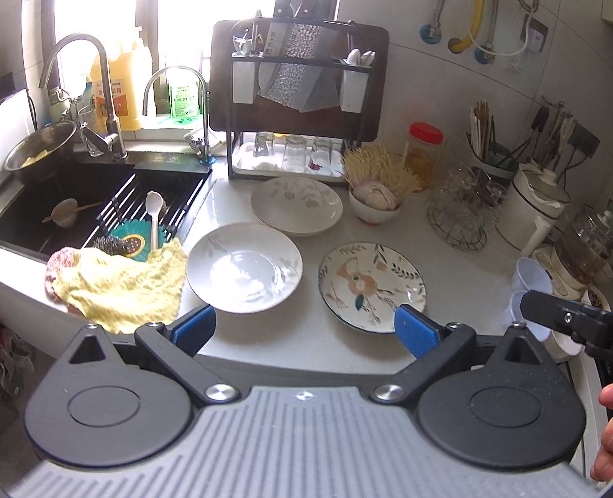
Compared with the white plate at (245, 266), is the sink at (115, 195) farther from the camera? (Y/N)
Y.
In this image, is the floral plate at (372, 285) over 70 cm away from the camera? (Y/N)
N.
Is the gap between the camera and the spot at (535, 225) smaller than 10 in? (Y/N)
N.
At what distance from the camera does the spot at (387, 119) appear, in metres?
I'd estimate 0.695 m.
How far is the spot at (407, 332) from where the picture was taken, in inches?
Roughly 4.7 in.
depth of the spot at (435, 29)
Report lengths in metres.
0.495 m, roughly.
